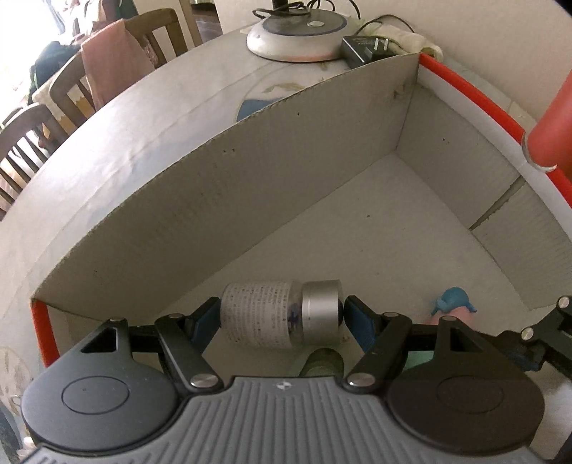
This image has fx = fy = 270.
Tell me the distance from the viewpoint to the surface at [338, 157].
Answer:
Roughly 6.8 in.
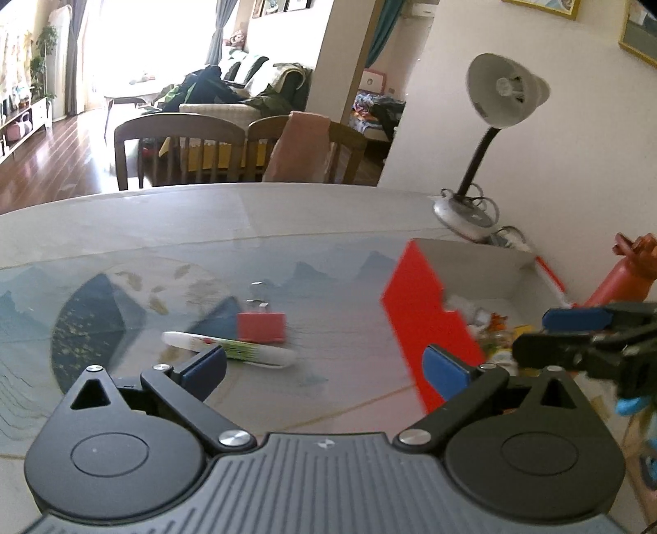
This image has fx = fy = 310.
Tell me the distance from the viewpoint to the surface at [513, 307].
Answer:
Roughly 18.8 in.
